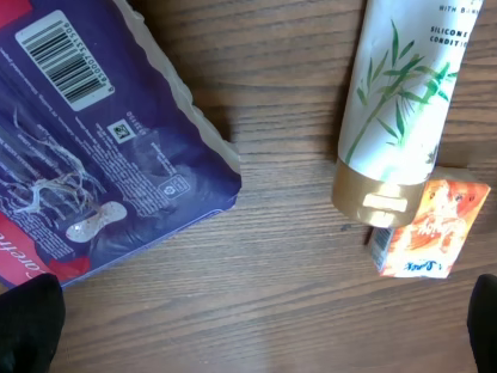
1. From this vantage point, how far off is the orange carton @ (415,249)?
Estimated at 24.6 centimeters.
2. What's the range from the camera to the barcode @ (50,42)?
I'd estimate 13.2 centimeters.
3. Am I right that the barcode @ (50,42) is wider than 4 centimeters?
Nope
